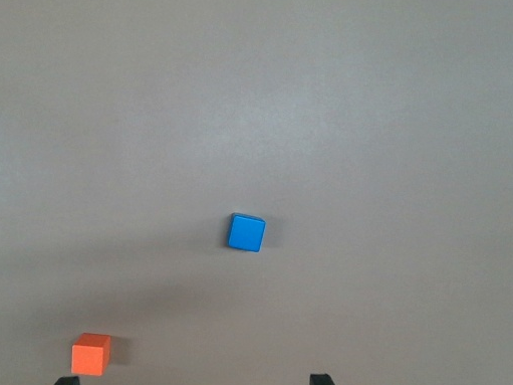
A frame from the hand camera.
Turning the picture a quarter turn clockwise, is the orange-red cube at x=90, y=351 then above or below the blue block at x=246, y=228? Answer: above
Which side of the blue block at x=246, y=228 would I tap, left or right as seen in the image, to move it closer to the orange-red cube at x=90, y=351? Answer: right
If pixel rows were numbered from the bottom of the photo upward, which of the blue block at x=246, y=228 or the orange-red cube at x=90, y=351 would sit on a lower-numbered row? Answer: the orange-red cube
